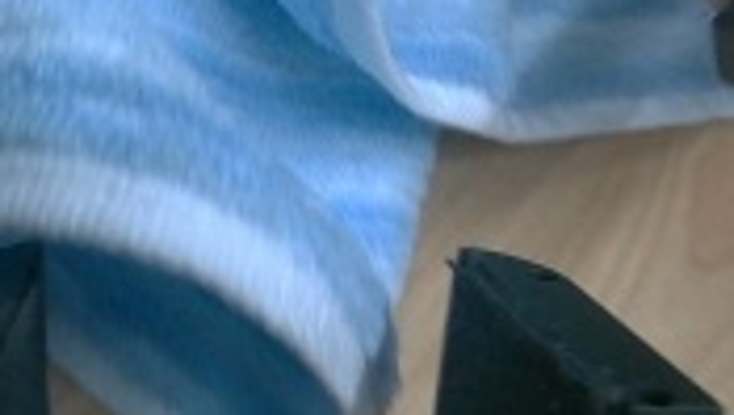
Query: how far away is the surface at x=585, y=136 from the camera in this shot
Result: 0.190 m
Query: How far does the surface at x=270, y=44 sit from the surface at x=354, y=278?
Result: 0.066 m
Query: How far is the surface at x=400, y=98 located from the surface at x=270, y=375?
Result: 0.045 m
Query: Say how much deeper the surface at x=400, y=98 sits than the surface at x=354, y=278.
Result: 0.044 m
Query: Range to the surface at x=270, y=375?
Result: 0.121 m
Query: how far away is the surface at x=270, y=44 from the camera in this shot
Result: 0.150 m
